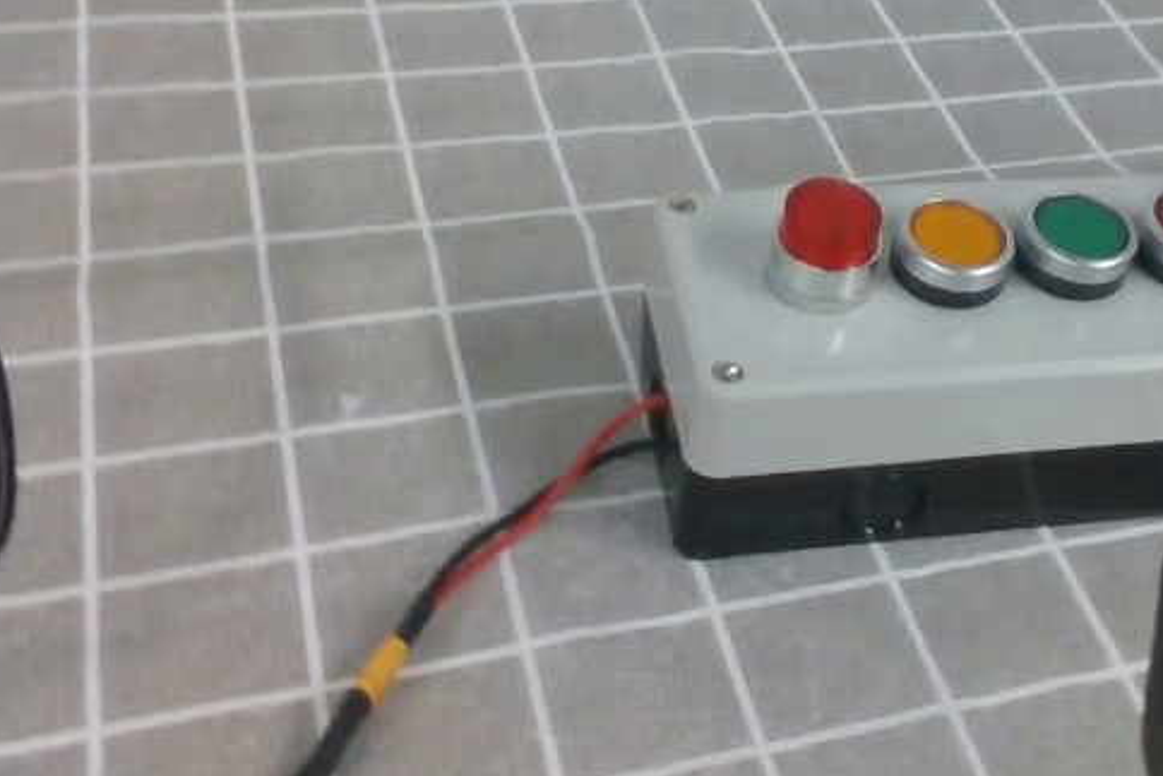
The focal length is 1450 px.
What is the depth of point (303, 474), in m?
0.38
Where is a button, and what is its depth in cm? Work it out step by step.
Pixel: (952, 255)
Edges: (902, 230), (1003, 280)
Span in the image = √((1003 − 902)² + (280 − 230)²) = 113 px
Real span ≈ 2.7 cm
Depth = focal length × real span ÷ span in the image = 1450 × 2.7 ÷ 113 = 34.6 cm
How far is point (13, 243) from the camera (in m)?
0.43
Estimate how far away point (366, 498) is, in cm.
37.8
